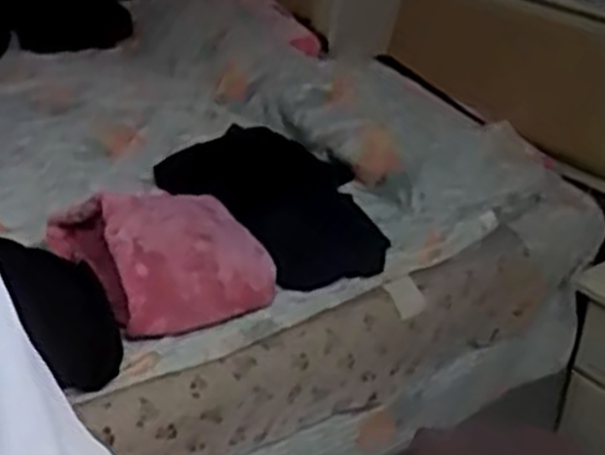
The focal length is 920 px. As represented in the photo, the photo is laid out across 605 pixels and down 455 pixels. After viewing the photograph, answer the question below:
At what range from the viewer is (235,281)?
1512mm

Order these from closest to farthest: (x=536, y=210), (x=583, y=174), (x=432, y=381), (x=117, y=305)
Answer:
(x=117, y=305)
(x=432, y=381)
(x=536, y=210)
(x=583, y=174)

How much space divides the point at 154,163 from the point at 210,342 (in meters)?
0.68

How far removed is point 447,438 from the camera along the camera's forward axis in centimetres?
161.6

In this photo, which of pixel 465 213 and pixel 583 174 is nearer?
pixel 465 213

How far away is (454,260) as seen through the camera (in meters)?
1.75

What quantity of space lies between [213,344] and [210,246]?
176mm

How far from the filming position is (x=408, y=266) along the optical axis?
5.563ft

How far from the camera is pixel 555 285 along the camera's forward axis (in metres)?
1.96

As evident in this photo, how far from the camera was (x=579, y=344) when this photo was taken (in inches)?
77.97

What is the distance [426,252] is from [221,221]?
38.4 cm

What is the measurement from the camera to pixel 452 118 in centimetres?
202.3

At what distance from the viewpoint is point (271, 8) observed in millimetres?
2865

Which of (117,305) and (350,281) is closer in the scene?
(117,305)

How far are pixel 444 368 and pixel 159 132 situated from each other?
98.3cm

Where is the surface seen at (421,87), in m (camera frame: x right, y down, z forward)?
(0.277, -0.326, 2.152)

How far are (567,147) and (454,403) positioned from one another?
89.6 centimetres

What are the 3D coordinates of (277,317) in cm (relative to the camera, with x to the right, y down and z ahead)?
(-4.2, 15.0, 154.4)

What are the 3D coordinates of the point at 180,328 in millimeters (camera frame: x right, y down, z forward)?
(-188, 156, 1426)

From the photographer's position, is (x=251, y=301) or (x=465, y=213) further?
(x=465, y=213)

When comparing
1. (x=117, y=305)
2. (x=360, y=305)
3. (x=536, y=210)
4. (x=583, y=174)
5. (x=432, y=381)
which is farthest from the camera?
(x=583, y=174)

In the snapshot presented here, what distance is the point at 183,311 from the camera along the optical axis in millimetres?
1445

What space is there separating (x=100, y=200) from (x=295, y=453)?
542 millimetres
